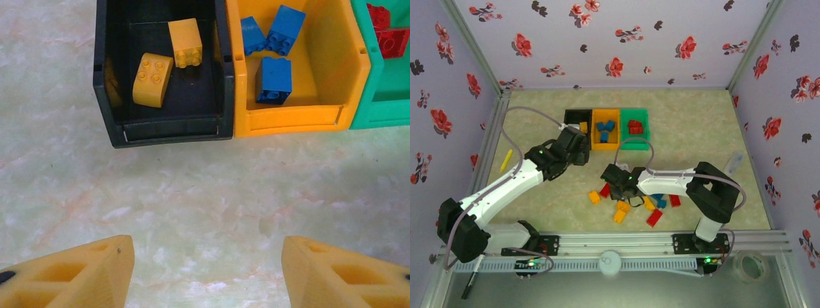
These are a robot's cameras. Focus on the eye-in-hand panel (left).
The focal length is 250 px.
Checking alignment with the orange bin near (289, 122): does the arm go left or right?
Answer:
Right
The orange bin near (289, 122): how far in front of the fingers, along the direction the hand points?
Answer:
16.6 centimeters
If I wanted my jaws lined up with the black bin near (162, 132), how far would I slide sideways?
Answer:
Left 4.5 centimeters
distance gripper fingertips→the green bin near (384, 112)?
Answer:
24.9 centimeters
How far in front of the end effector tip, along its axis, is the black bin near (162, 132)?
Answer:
15.5 centimeters
